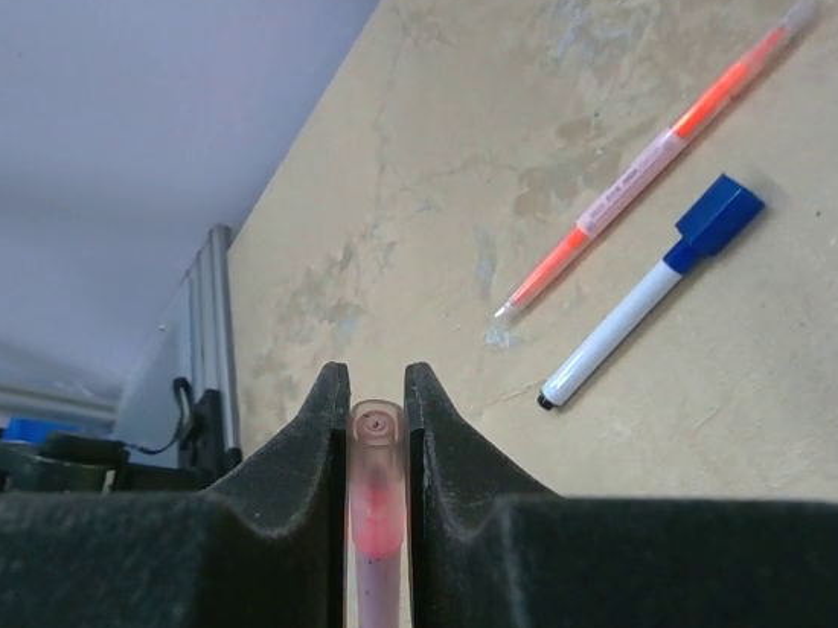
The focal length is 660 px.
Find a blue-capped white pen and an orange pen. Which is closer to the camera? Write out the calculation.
Blue-capped white pen: pixel (727, 208), depth ~ 20.6 cm
Orange pen: pixel (672, 139), depth ~ 23.3 cm
Depths: 20.6 < 23.3
Closer to the camera: blue-capped white pen
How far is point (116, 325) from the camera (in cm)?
73.3
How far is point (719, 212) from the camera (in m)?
0.207
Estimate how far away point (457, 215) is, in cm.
34.4
